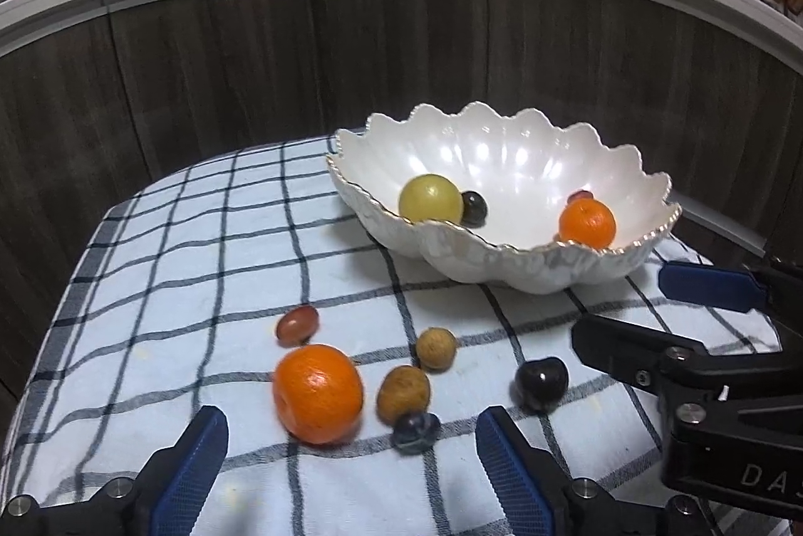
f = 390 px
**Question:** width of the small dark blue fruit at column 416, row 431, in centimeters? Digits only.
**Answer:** 2.1

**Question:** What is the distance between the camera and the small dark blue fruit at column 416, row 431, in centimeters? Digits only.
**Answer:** 15.7

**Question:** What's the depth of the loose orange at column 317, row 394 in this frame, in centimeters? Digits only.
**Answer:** 15.4

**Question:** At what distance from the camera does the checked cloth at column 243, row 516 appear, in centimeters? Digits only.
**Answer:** 14.6

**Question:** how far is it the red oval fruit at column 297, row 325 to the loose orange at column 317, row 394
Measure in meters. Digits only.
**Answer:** 0.073

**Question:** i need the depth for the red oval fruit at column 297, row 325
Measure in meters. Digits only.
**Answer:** 0.221

